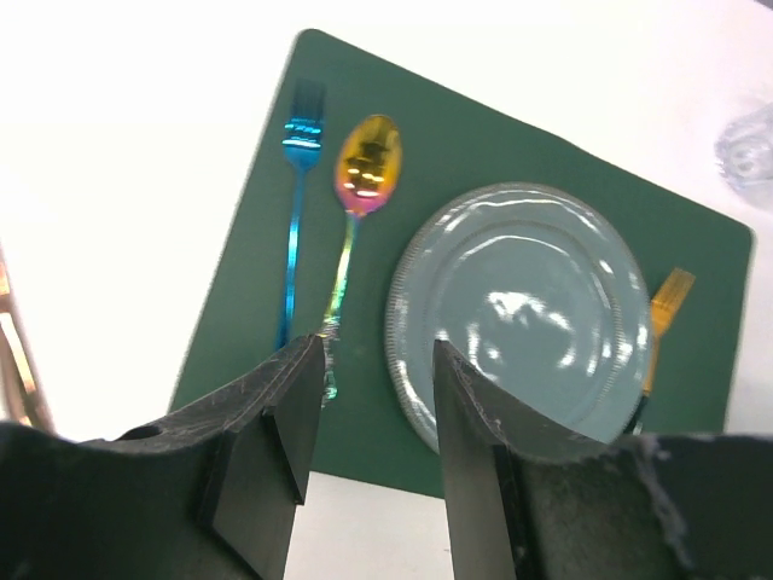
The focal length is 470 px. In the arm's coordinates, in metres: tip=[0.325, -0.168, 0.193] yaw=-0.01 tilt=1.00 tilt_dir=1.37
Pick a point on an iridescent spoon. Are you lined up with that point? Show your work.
Iridescent spoon: pixel (371, 151)
Spot straight below the gripper: (313, 339)
Offset right in the image: about 0.032 m
Offset up in the image: about 0.125 m
Image right, in the arm's axes = (cos(yaw), sin(yaw)) = (cos(-0.01), sin(-0.01)) = (1.000, -0.010)
Image up, in the arm's axes = (-sin(yaw), cos(yaw)) = (0.010, 1.000)
Move = offset right * image right + offset up * image up = 0.032 * (1.000, -0.010) + 0.125 * (0.010, 1.000) = (0.033, 0.125) m
New position = tip + move = (0.325, -0.168) + (0.033, 0.125) = (0.358, -0.043) m
Length of the move = sqrt(0.033^2 + 0.125^2) = 0.129 m
Lined up (within 0.02 m)? 0.129 >= 0.02, so no
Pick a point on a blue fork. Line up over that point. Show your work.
Blue fork: pixel (302, 141)
Spot straight below the gripper: (313, 339)
Offset right in the image: about -0.012 m
Offset up in the image: about 0.136 m
Image right, in the arm's axes = (cos(yaw), sin(yaw)) = (cos(-0.01), sin(-0.01)) = (1.000, -0.010)
Image up, in the arm's axes = (-sin(yaw), cos(yaw)) = (0.010, 1.000)
Move = offset right * image right + offset up * image up = -0.012 * (1.000, -0.010) + 0.136 * (0.010, 1.000) = (-0.011, 0.136) m
New position = tip + move = (0.325, -0.168) + (-0.011, 0.136) = (0.314, -0.032) m
Length of the move = sqrt((-0.011)^2 + 0.136^2) = 0.136 m
Lined up already (within 0.02 m)? 0.136 >= 0.02, so no
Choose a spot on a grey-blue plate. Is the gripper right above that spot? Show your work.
Grey-blue plate: pixel (516, 274)
Spot straight below the gripper: (313, 339)
Offset right in the image: about 0.152 m
Offset up in the image: about 0.051 m
Image right, in the arm's axes = (cos(yaw), sin(yaw)) = (cos(-0.01), sin(-0.01)) = (1.000, -0.010)
Image up, in the arm's axes = (-sin(yaw), cos(yaw)) = (0.010, 1.000)
Move = offset right * image right + offset up * image up = 0.152 * (1.000, -0.010) + 0.051 * (0.010, 1.000) = (0.153, 0.049) m
New position = tip + move = (0.325, -0.168) + (0.153, 0.049) = (0.478, -0.119) m
Length of the move = sqrt(0.153^2 + 0.049^2) = 0.161 m
Lined up (within 0.02 m)? 0.161 >= 0.02, so no
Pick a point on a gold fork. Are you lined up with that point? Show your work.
Gold fork: pixel (667, 302)
Spot straight below the gripper: (313, 339)
Offset right in the image: about 0.301 m
Offset up in the image: about 0.034 m
Image right, in the arm's axes = (cos(yaw), sin(yaw)) = (cos(-0.01), sin(-0.01)) = (1.000, -0.010)
Image up, in the arm's axes = (-sin(yaw), cos(yaw)) = (0.010, 1.000)
Move = offset right * image right + offset up * image up = 0.301 * (1.000, -0.010) + 0.034 * (0.010, 1.000) = (0.301, 0.031) m
New position = tip + move = (0.325, -0.168) + (0.301, 0.031) = (0.626, -0.137) m
Length of the move = sqrt(0.301^2 + 0.031^2) = 0.303 m
Lined up (within 0.02 m)? 0.303 >= 0.02, so no
